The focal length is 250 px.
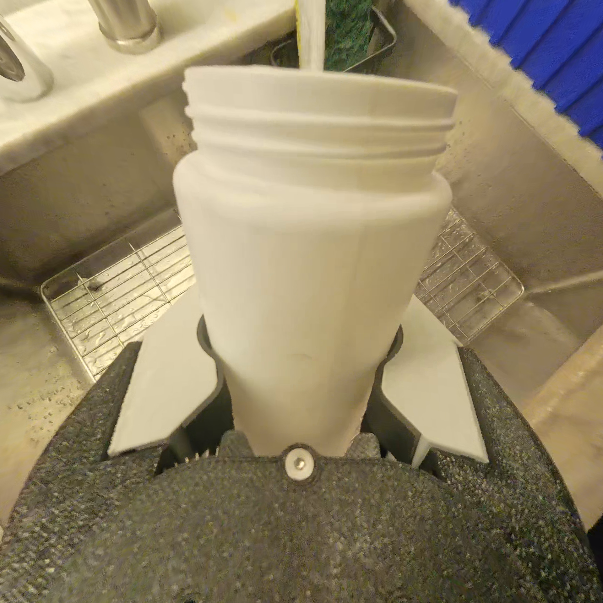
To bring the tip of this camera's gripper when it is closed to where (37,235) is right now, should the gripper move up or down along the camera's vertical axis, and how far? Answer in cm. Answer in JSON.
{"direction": "up", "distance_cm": 6.1}

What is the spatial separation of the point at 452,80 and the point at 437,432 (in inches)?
16.29

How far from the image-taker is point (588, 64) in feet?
0.714

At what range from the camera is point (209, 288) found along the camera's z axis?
6.1cm

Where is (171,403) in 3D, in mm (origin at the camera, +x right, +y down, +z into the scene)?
(-35, 27, 68)

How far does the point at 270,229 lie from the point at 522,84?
0.374 metres

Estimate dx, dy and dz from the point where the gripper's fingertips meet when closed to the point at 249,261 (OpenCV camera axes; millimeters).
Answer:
(-10, 7, -104)

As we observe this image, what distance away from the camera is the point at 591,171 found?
0.822ft

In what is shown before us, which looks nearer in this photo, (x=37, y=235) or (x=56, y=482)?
(x=56, y=482)

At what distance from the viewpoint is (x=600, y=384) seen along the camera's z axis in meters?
0.199

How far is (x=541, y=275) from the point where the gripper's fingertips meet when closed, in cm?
39.1

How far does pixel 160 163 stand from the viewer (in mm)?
311

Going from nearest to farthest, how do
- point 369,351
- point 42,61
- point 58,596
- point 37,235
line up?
point 58,596
point 369,351
point 42,61
point 37,235

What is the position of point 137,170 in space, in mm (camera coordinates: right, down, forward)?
(-193, -155, 297)

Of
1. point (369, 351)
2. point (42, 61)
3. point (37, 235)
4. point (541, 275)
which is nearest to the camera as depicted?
point (369, 351)

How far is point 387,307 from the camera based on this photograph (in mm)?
63

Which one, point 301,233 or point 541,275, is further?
point 541,275

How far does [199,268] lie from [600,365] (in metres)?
0.304

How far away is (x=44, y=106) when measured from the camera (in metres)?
0.213

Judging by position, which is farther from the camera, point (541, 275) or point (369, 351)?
point (541, 275)

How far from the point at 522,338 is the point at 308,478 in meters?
0.427

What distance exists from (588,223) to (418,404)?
37.2 cm

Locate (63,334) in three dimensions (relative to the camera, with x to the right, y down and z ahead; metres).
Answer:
(-0.313, 0.044, 0.333)

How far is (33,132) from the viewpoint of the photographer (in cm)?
20.9

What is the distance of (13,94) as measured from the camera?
0.677ft

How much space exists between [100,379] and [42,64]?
0.303 metres

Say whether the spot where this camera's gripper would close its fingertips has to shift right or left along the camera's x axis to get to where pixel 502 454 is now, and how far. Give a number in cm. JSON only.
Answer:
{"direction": "right", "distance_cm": 4.6}
